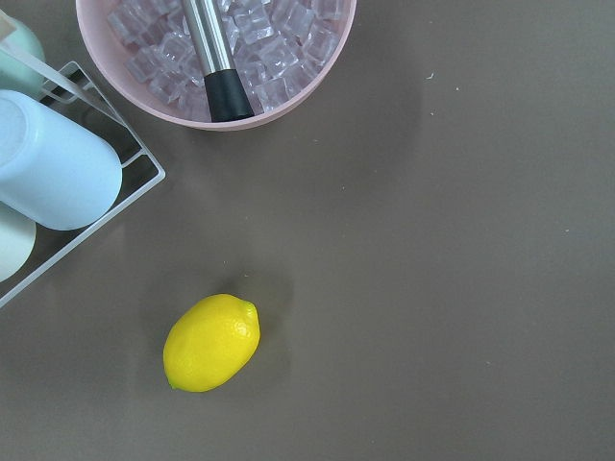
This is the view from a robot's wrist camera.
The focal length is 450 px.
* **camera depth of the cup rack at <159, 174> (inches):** 15.4
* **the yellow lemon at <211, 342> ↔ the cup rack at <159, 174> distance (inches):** 6.1
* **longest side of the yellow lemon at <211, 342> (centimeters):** 8.8
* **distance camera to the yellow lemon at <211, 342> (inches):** 13.5
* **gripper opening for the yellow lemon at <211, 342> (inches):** 2.5
